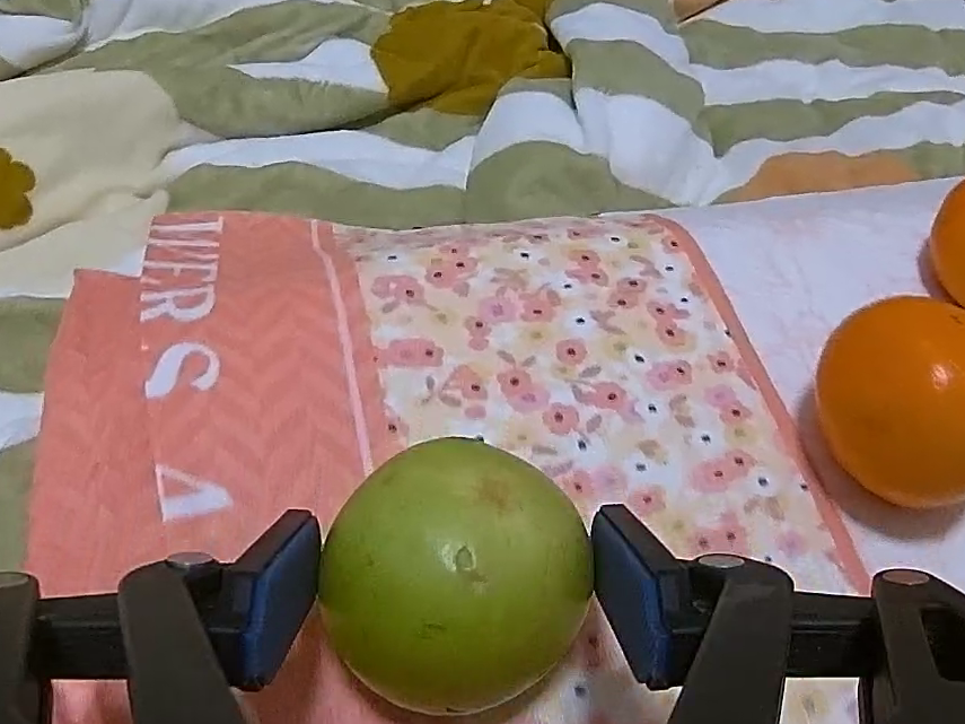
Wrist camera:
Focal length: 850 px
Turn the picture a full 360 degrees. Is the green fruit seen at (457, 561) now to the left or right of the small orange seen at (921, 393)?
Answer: left
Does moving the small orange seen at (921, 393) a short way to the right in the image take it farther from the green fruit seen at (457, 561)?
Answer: yes
